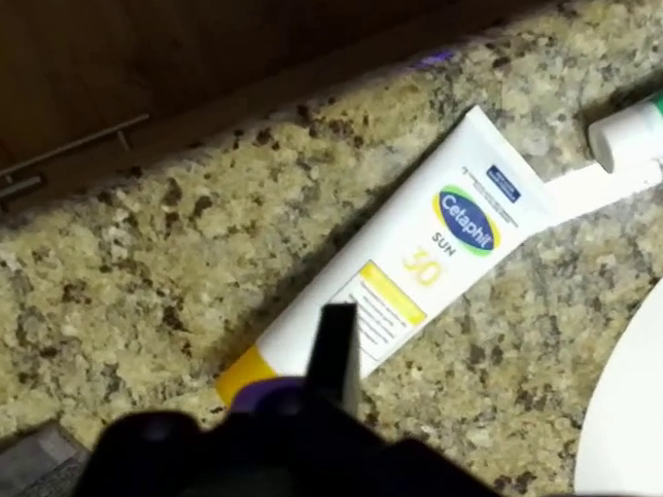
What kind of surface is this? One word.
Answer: Countertop
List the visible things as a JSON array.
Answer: ["Cetaphil sunscreen tube", "speckled stone counter", "white cap on a partly visible green and white item", "white rounded object", "dark gripper", "dark brown wooden surface", "metal handle", "grey object at the lower left"]
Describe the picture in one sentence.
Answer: A dark gripper is over a white Cetaphil Sun 30 tube with a yellow cap, lying on a speckled stone counter near a white-capped item and a white rounded object.
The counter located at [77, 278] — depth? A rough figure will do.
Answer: 0.34 m
